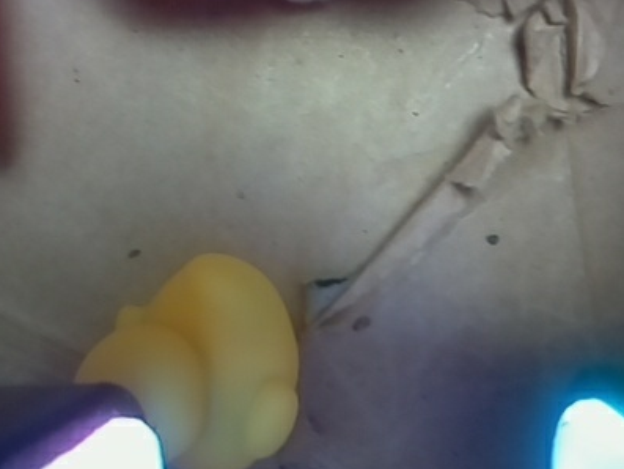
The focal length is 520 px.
Q1. Locate the paper with one point. Write "not visible" for anything that's not in the picture.
A1. (522, 85)

Q2. Please compute the straight-line distance between the point at (607, 150) and the point at (321, 177). Measure in centimetres. Leave out the unit.
A2. 5.0

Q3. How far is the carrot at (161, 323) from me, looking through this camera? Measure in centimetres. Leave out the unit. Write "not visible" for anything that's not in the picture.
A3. not visible

